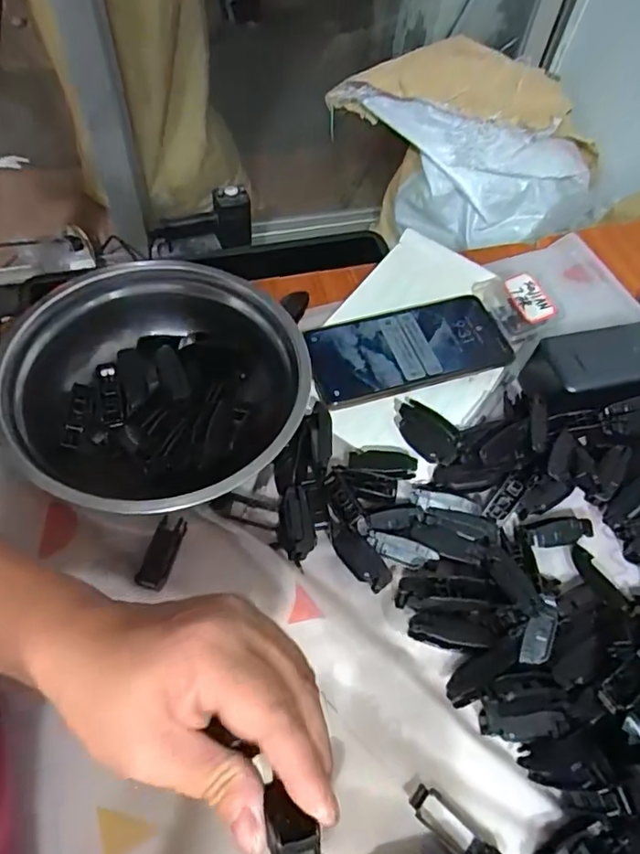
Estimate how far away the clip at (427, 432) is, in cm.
42.4
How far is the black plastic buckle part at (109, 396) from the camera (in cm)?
42.3
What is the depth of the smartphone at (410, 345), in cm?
46.2
